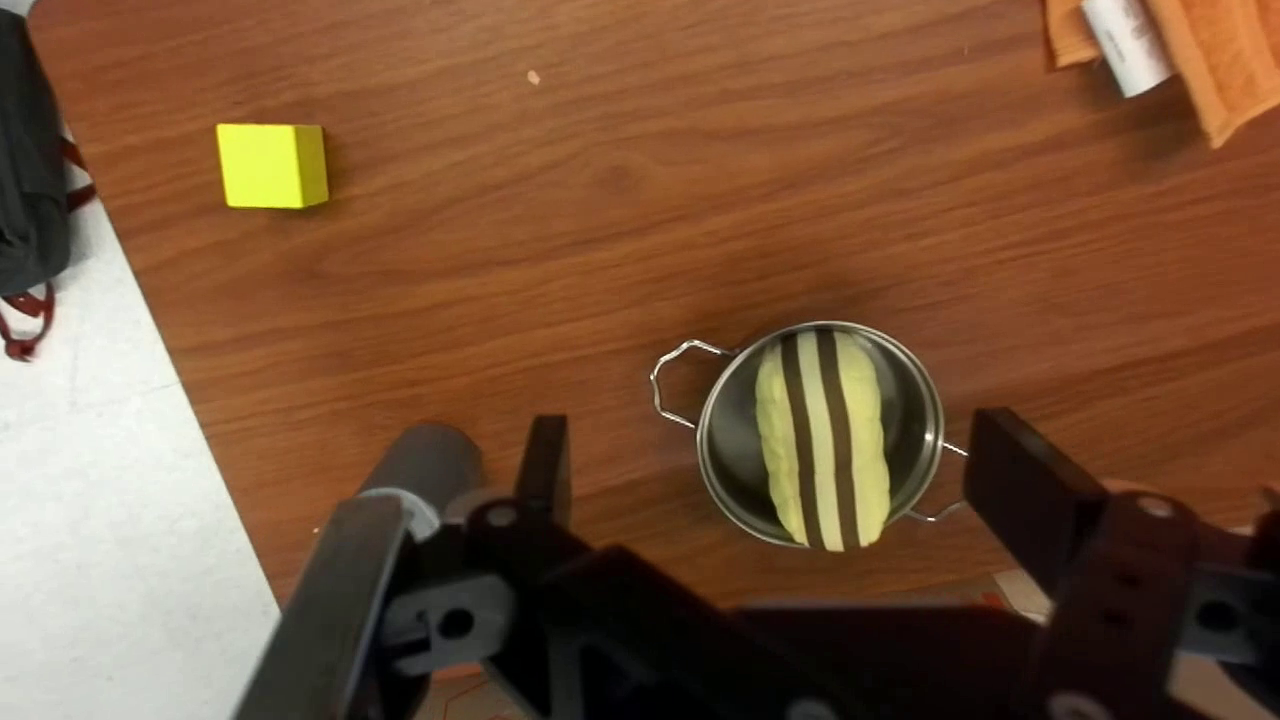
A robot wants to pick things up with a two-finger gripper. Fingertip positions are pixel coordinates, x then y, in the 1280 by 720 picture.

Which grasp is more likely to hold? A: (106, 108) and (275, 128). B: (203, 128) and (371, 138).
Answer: B

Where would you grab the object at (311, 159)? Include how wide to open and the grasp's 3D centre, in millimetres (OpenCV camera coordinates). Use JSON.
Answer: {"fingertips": [[234, 213], [358, 128]], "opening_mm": 65, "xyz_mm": [-142, -78, 299]}

